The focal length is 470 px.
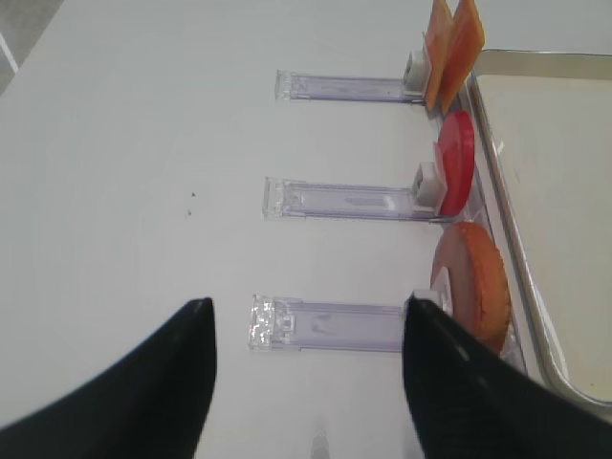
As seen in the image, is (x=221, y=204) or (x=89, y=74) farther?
(x=89, y=74)

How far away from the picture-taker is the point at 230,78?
50.0 cm

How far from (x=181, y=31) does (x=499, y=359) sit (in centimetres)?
54.9

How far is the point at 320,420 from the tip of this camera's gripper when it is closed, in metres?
0.207

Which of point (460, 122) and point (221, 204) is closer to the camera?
point (460, 122)

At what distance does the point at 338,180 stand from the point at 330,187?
0.038 ft

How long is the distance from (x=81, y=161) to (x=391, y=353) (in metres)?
0.314

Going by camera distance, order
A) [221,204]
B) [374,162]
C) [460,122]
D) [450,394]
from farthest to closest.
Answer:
[374,162] > [221,204] > [460,122] > [450,394]

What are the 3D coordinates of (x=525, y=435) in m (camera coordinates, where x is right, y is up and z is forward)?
(0.029, -0.030, 0.063)

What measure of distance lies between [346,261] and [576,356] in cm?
17.1

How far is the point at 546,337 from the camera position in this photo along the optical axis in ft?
1.072

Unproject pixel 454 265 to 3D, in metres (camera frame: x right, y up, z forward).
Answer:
(0.089, -0.034, 0.285)

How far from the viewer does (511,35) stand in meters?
0.543

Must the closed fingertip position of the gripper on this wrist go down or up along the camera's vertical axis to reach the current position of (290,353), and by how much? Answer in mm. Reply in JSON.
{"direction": "down", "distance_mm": 72}

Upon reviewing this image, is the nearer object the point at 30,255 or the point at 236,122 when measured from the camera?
the point at 30,255

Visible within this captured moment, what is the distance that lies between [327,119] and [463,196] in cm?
17.4

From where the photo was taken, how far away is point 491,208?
39.2cm

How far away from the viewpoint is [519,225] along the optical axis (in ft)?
1.285

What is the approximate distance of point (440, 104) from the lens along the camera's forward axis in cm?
47.7

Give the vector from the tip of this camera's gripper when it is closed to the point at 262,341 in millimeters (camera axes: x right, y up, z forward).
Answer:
(-32, -65, 207)

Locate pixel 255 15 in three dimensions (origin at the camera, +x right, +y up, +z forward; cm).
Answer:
(-6.2, 23.3, 56.9)

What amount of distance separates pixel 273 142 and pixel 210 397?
347mm

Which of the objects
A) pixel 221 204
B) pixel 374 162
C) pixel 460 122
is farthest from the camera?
pixel 374 162

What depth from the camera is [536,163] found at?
1.419 feet

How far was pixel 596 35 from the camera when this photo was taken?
54.2 cm

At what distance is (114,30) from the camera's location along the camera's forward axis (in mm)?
549

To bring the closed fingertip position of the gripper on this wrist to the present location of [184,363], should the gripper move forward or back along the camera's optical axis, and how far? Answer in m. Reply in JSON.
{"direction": "back", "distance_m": 0.028}
